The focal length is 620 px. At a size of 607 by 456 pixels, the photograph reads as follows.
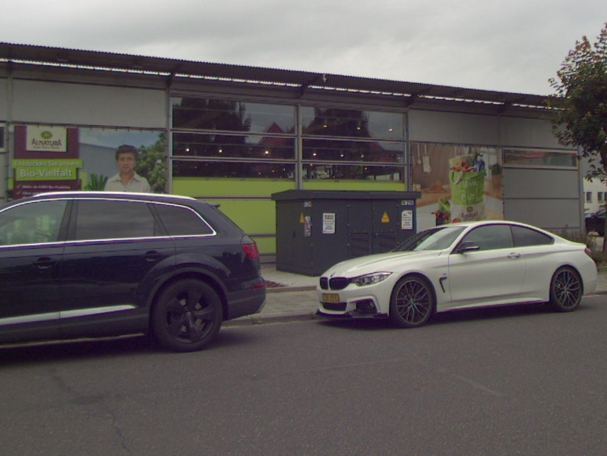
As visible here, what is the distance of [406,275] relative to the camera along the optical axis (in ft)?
27.4

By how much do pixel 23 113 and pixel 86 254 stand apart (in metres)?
9.77

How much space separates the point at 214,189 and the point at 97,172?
3.04 m

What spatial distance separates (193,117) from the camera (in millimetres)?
19656

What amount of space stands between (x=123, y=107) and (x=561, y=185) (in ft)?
50.6

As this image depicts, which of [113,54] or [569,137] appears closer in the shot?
[113,54]

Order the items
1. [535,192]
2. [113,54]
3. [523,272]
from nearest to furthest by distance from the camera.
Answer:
[523,272] < [113,54] < [535,192]

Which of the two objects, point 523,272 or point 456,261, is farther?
point 523,272

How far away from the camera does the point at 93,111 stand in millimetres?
15333

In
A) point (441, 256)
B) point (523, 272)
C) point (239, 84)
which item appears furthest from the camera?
point (239, 84)

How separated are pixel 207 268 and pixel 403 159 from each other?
13181 millimetres

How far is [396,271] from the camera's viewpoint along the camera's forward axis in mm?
8328

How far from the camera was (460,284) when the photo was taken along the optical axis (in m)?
8.62

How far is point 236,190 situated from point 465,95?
328 inches

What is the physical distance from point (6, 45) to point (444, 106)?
505 inches

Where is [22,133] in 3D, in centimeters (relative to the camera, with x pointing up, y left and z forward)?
(214, 662, 1456)

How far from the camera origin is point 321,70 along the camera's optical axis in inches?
643

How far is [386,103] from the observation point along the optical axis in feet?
62.1

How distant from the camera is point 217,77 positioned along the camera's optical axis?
16392 mm

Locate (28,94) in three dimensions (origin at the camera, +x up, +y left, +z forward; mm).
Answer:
(3058, 6554, 14670)

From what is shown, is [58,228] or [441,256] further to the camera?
[441,256]

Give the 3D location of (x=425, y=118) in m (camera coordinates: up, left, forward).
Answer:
(3.35, -3.89, 19.64)

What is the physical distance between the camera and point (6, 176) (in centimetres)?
1447
